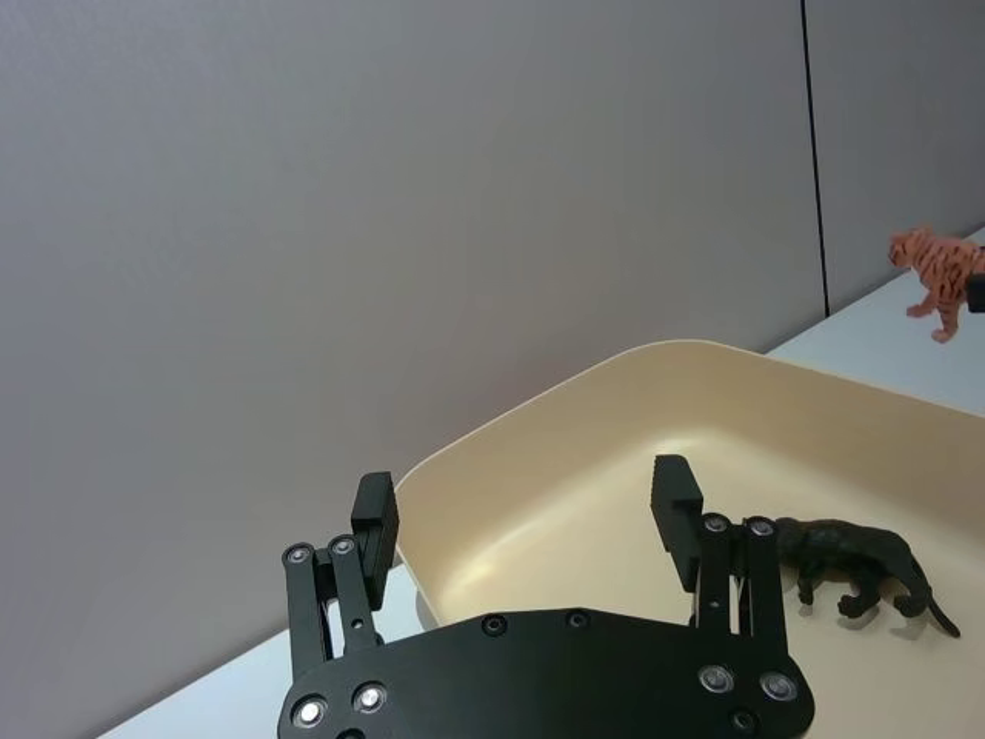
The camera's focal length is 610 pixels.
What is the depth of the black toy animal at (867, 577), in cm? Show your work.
Real size ~ 4.2 cm
Endpoints: (861, 615), (876, 529)
Size in the image = sqrt((876 - 861)**2 + (615 - 529)**2) = 87 px
Depth = focal length * real size / size in the image = 610 * 4.2 / 87 = 29.4 cm
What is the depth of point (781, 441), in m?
0.379
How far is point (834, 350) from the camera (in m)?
0.516
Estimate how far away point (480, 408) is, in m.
0.422
